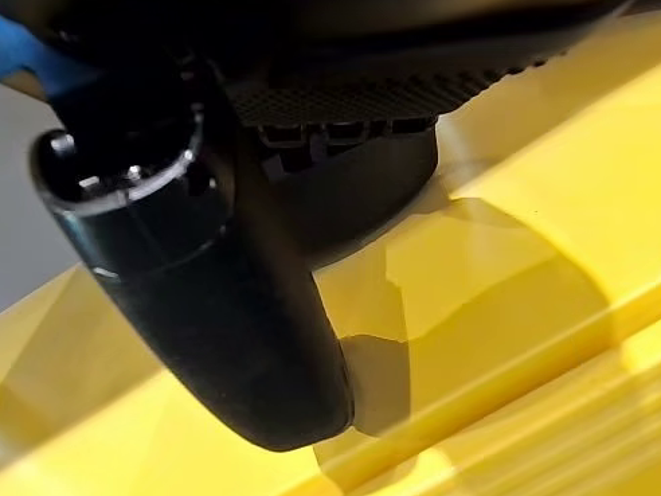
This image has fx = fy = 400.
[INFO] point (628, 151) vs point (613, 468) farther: point (628, 151)
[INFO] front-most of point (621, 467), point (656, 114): point (621, 467)
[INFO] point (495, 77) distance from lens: 65mm
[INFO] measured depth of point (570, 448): 78mm
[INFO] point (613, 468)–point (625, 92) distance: 131mm
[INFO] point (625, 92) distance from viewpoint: 152mm
